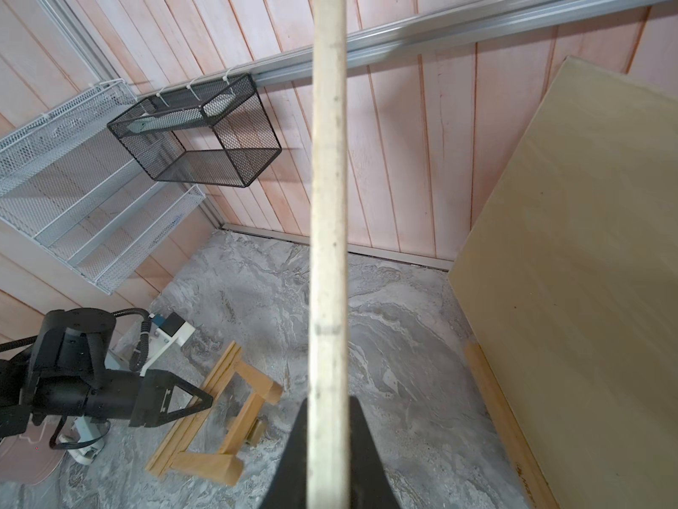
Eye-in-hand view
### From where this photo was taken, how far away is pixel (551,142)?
28.7 cm.

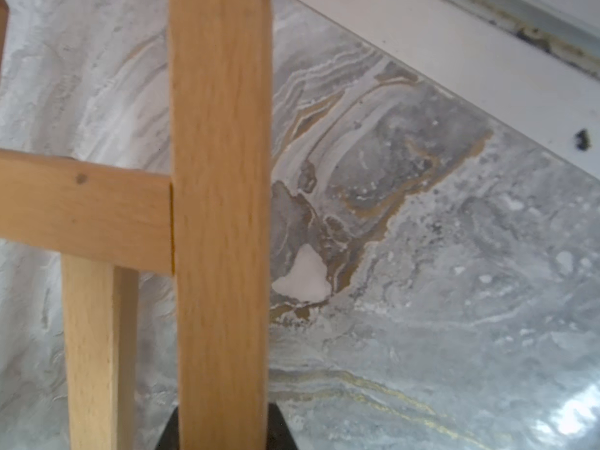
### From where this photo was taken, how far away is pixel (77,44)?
14.2 cm.

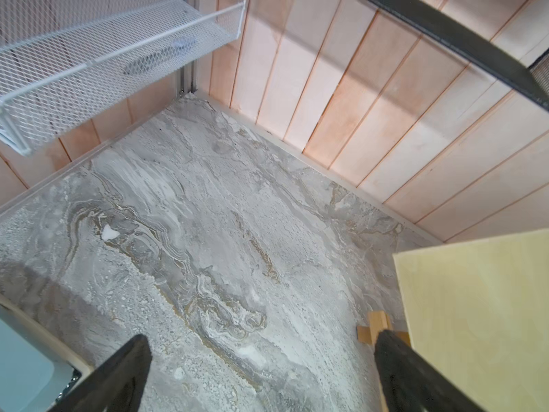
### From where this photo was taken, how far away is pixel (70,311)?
23.2 cm.

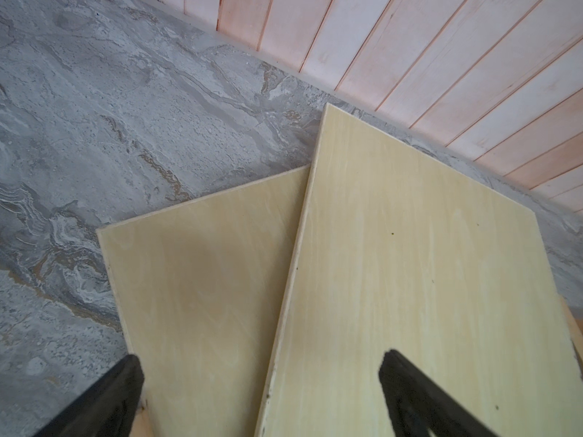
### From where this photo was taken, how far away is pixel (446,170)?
30.0 cm.

